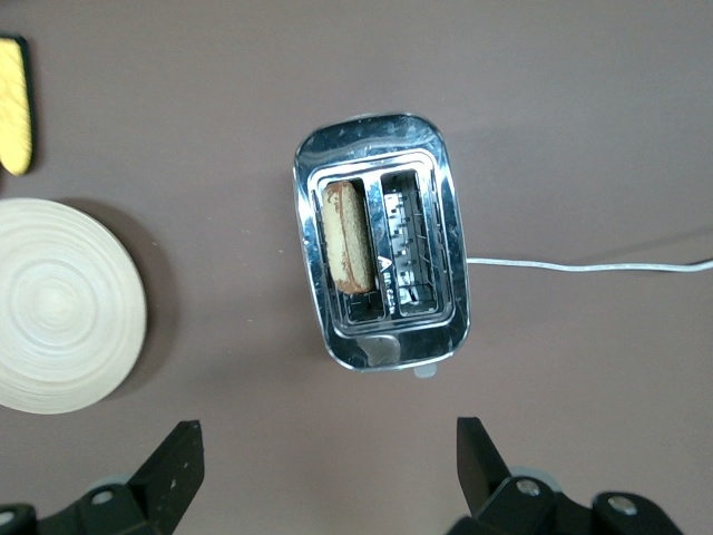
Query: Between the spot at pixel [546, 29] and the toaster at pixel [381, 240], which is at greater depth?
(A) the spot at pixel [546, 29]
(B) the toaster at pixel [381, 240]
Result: (A) the spot at pixel [546, 29]
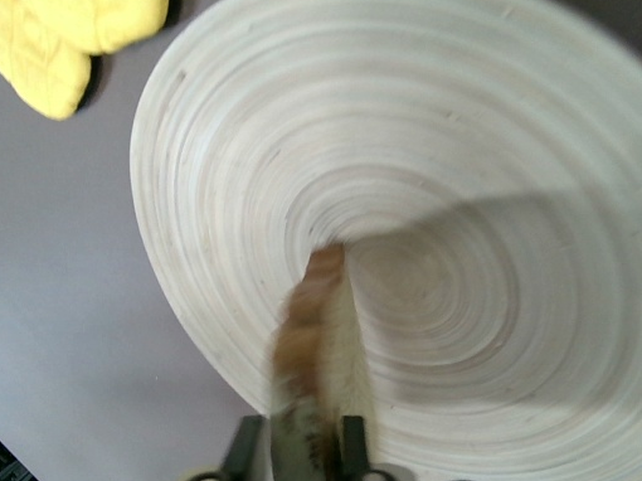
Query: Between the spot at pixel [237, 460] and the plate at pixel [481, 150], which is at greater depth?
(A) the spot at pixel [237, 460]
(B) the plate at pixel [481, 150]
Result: (B) the plate at pixel [481, 150]
